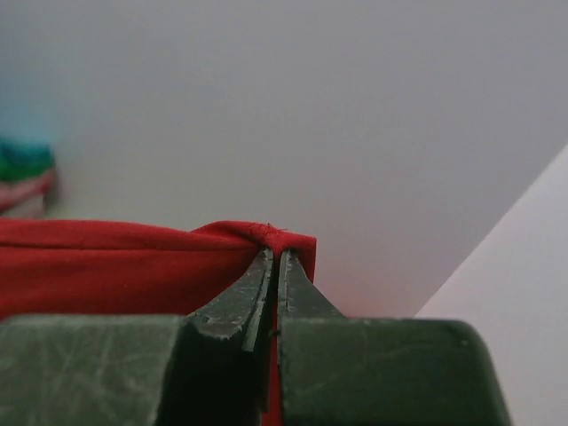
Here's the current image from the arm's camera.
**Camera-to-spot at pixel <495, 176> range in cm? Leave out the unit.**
59.9

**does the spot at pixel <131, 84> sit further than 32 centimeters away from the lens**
Yes.

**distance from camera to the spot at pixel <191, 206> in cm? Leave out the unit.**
78.0

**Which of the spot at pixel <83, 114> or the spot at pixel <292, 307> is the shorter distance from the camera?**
spot at pixel <292, 307>

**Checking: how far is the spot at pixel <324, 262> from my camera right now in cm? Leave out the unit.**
77.3

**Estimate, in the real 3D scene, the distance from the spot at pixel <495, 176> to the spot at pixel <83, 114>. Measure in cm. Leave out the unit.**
81.5

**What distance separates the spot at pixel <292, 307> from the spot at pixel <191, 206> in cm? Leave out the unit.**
73.3

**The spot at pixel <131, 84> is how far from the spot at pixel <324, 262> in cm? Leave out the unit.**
53.4

